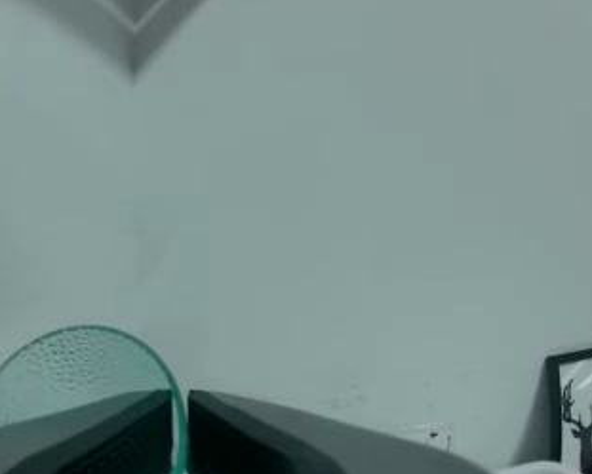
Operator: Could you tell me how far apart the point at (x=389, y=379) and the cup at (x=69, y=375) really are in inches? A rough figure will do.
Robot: 19 inches
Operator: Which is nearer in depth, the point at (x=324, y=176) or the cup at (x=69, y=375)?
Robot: the cup at (x=69, y=375)
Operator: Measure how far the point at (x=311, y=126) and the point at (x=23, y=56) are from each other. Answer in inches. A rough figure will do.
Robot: 20 inches
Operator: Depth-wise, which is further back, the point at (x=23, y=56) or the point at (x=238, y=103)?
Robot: the point at (x=238, y=103)
